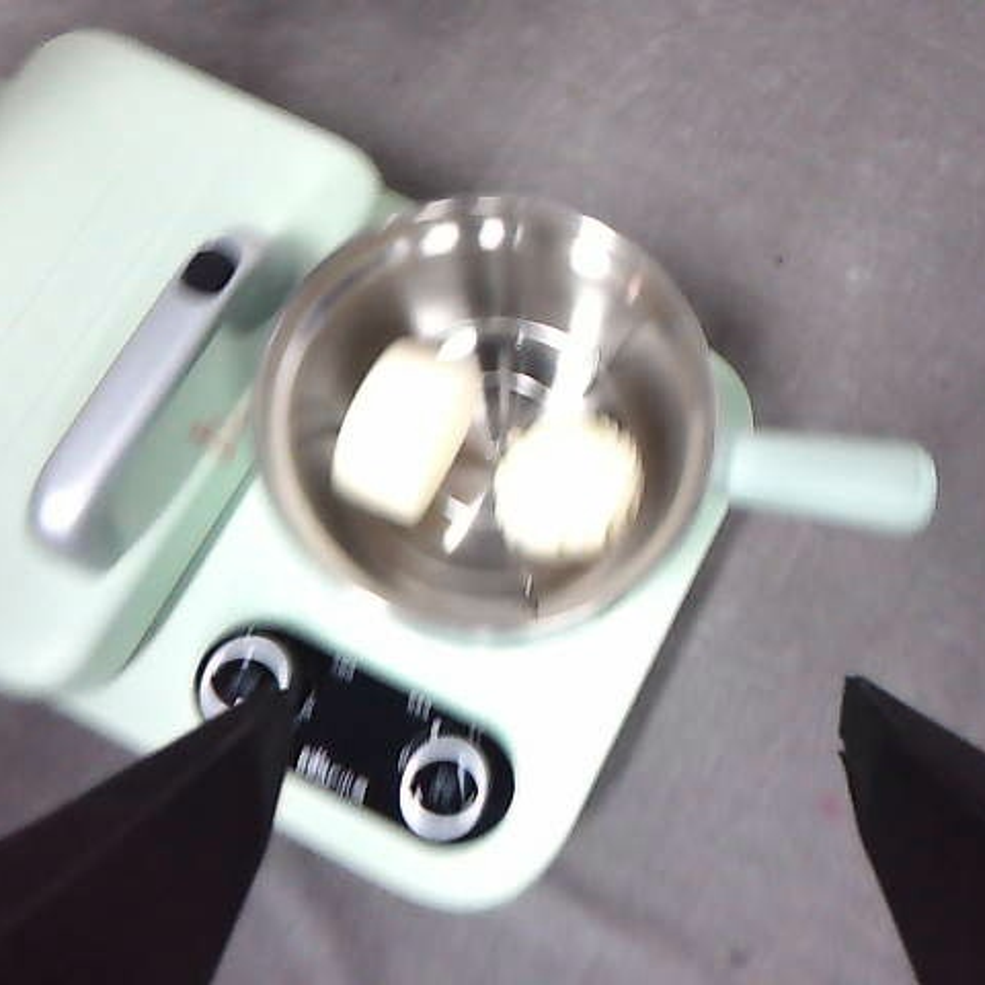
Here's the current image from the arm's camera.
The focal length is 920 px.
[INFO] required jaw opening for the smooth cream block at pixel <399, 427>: 0.04 m.
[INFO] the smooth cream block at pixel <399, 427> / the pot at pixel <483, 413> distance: 0.04 m.
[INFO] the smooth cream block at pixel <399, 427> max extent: 0.06 m.
